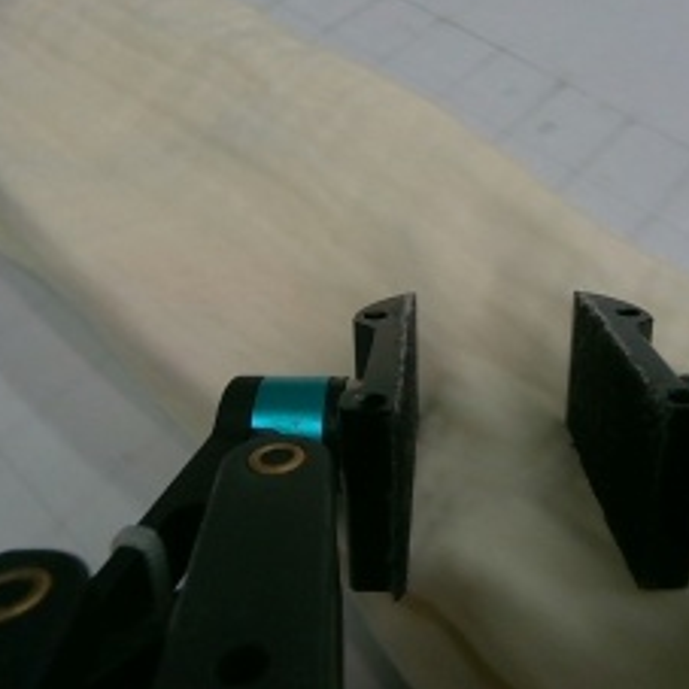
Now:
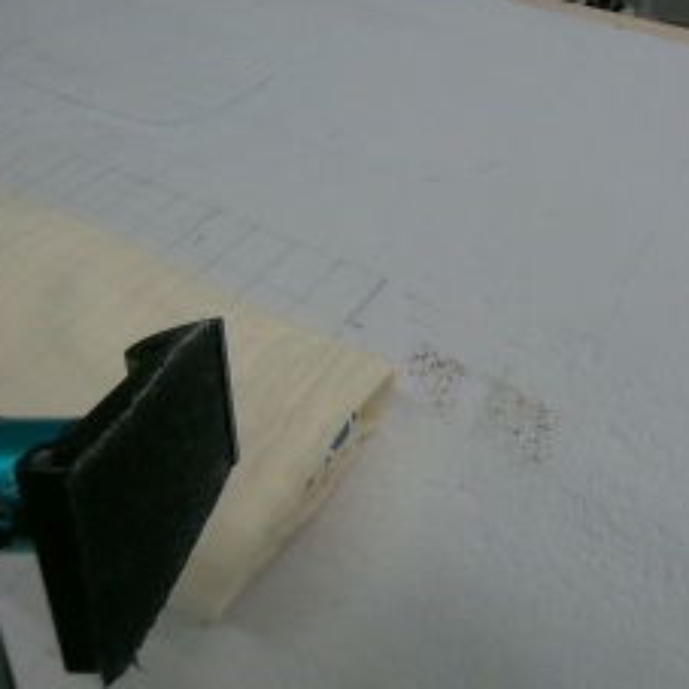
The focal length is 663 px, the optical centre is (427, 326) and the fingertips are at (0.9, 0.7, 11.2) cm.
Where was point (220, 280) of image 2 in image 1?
[597, 206]
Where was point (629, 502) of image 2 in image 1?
out of view
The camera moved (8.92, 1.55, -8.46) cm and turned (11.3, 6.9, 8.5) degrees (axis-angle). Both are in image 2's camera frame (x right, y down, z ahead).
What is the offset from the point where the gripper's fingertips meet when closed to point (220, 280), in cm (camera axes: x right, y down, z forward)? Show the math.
Same point in image 1: (597, 206)
Lens distortion: small
Corrected for the turn = (597, 206) rotated by (-11.3, -6.9, -8.5) degrees = (503, 322)
Disparity in x = 503 - 220 = 283 px
Pixels from centre = 503 - 427 = 76 px
Depth = (focal length × move right - pixels from centre × move ahead) / disparity = (663 × 8.92 - 76 × (-8.46)) / 283 = (5913.96 - (-642.96)) / 283 = 6556.92 / 283 = 23.2 cm
Right of the camera = (x - centre x) × depth / focal length = (220 - 427) × 23.2 / 663 = -7.2 cm
Down from the camera = (y - centre y) × depth / focal length = (280 - 326) × 23.2 / 663 = -1.6 cm
Offset = (right, down, depth) - fingertips = (-7.2, -1.6, 23.2) - (0.9, 0.7, 11.2) = (-8.1, -2.3, 12.0) cm
Would closing now pinch that exact spot? no
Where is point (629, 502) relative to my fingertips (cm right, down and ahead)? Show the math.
Same point in image 1: out of view, so can't triangulate
Estimated depth ≈ 17.6 cm
Right of the camera = (x - centre x) × depth / focal length = (629 - 427) × 17.6 / 663 = 5.4 cm
Down from the camera = (y - centre y) × depth / focal length = (502 - 326) × 17.6 / 663 = 4.7 cm
Offset = (right, down, depth) - fingertips = (5.4, 4.7, 17.6) - (0.9, 0.7, 11.2) = (4.5, 4.0, 6.4) cm
Would closing now pinch that exact spot? no
